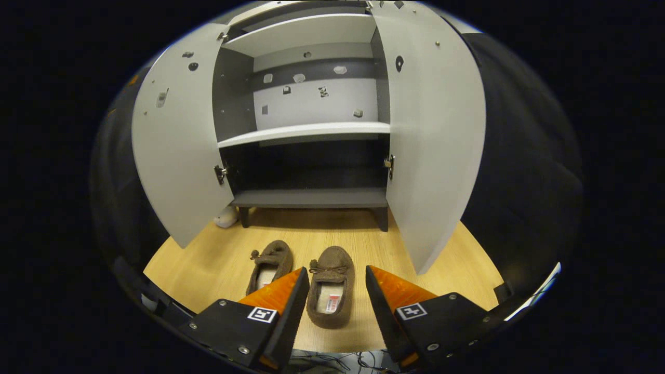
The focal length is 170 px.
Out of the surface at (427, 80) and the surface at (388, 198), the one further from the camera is the surface at (388, 198).
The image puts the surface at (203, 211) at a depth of 34.8cm.
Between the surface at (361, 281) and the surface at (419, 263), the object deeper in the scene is the surface at (361, 281).
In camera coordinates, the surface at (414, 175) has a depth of 24.8cm.
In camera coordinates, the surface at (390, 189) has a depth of 37.5cm.
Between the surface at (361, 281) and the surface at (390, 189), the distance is 25.5cm.
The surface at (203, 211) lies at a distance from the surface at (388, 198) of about 49.4cm.
